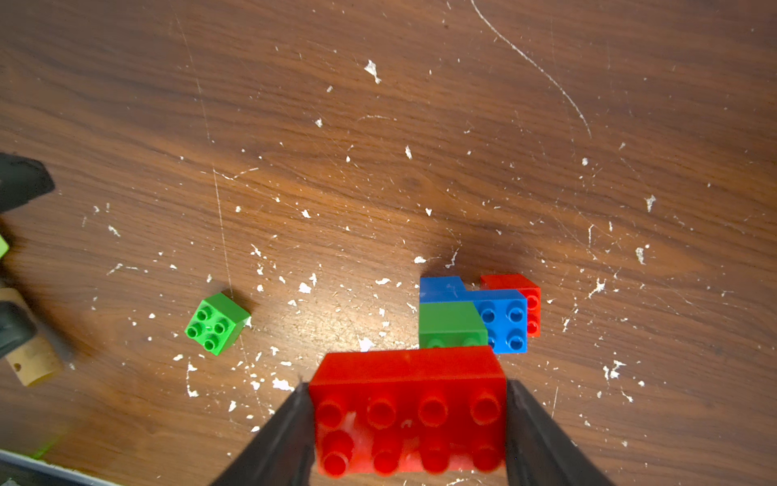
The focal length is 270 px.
**Question:** Swiping on a touchscreen showing this image from the long red lego brick at pixel column 408, row 409 straight over to the green block at pixel column 219, row 319, would the swipe go right or left?
**Answer:** Left.

**Question:** If this image had been mistakenly mirrored left-to-right, on which side of the blue brick at pixel column 500, row 306 would the green block at pixel column 219, row 319 appear, right or left?
**Answer:** Right.

**Question:** If a ripple spread out evenly in all directions from the camera, which object would it pass first, the long red lego brick at pixel column 408, row 409 or the green block at pixel column 219, row 319?
**Answer:** The long red lego brick.

**Question:** Counting pixel rows from the top of the image, which of the long red lego brick at pixel column 408, row 409 or the blue brick at pixel column 500, row 306 has the higher row index?
**Answer:** The long red lego brick.

